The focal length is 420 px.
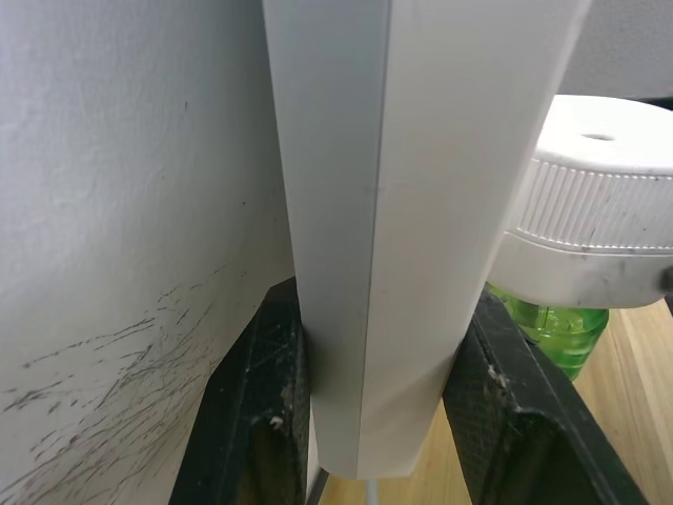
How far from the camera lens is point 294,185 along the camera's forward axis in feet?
0.183

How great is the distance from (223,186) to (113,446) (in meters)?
0.054

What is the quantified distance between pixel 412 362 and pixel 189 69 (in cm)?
6.0

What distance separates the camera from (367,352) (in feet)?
0.225

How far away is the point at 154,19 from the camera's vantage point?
0.187 ft

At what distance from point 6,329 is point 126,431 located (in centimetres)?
3.6

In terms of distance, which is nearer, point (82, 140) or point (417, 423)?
point (82, 140)

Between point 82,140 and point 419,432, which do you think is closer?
point 82,140

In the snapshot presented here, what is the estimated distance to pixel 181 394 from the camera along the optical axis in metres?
0.090

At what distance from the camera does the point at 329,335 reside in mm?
68

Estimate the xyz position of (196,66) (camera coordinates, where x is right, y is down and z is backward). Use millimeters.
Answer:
(-22, -29, -65)

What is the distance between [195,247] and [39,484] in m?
0.046

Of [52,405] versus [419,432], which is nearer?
[52,405]

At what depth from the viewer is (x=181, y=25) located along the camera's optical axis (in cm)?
6.1

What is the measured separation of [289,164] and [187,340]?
1.92 inches

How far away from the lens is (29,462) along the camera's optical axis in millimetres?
64

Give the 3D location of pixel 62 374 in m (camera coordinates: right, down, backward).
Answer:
(-0.043, 0.019, -0.064)

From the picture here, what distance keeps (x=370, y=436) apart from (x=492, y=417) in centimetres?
3.6

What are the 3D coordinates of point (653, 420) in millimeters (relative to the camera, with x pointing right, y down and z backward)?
(263, 139, -337)

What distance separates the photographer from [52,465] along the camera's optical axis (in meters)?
0.068

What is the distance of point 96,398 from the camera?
0.071 m
